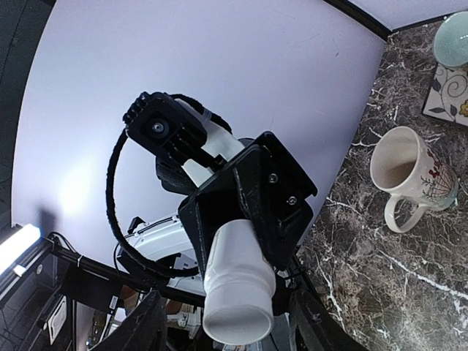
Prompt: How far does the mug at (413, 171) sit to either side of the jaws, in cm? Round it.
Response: From here, 22 centimetres to the right.

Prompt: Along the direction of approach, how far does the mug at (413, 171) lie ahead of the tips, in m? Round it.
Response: The mug at (413, 171) is 0.16 metres ahead.

